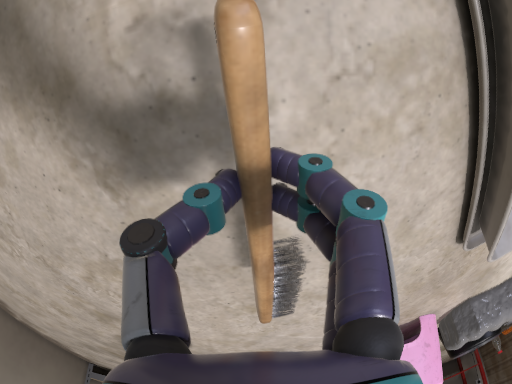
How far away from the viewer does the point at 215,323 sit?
451 mm

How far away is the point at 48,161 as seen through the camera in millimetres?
205

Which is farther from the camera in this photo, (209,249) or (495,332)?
(495,332)

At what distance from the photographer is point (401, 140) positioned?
7.87 inches

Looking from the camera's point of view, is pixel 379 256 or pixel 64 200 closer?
pixel 379 256

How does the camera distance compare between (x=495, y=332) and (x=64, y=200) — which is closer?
(x=64, y=200)

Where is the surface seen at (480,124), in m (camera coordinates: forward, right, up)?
(0.176, 0.215, 0.065)

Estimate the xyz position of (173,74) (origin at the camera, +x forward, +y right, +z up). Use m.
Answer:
(0.164, -0.059, 0.083)

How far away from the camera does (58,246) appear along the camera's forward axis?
11.80 inches

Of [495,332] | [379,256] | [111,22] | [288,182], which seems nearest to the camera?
[379,256]

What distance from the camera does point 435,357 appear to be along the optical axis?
0.437 meters

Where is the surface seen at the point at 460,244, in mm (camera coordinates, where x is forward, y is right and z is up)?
(313, 323, -83)

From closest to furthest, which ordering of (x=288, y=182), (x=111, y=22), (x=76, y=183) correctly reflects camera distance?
(x=288, y=182)
(x=111, y=22)
(x=76, y=183)

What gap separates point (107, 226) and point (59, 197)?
69 mm

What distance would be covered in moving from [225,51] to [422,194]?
0.264 metres

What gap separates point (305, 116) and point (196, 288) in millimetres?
289

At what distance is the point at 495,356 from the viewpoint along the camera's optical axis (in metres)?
1.648

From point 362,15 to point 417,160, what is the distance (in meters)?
0.144

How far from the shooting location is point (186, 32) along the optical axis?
0.145 meters

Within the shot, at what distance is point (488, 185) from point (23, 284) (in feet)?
2.934

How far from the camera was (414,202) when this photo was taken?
0.249 metres

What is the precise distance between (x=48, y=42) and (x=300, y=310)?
0.492 meters

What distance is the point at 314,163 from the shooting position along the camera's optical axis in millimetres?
94
